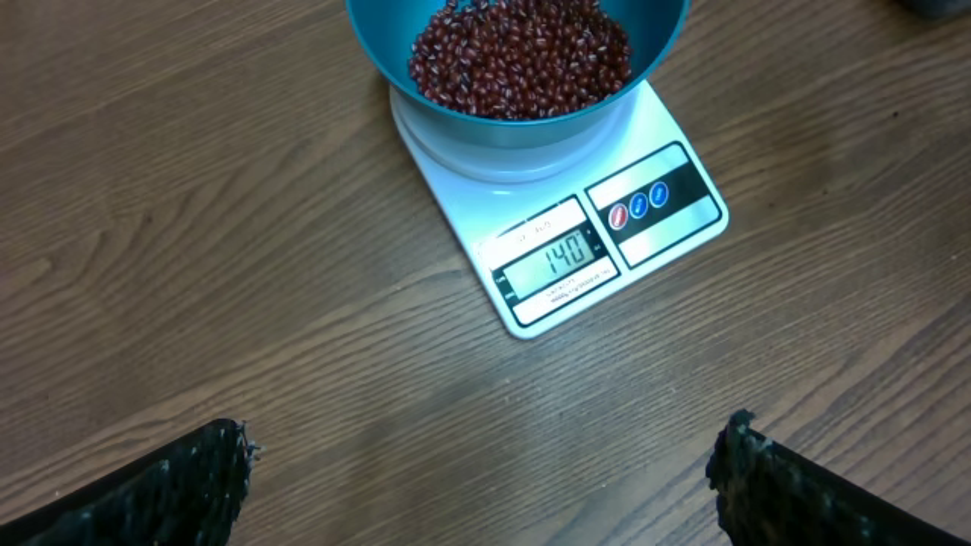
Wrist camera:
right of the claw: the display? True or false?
true
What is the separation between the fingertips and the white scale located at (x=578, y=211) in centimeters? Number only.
21.9
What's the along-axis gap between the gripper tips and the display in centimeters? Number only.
19.6
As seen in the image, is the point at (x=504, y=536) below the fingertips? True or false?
true
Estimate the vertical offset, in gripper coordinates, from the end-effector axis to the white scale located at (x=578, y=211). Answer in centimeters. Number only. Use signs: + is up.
-2.4
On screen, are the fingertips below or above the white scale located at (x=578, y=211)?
below
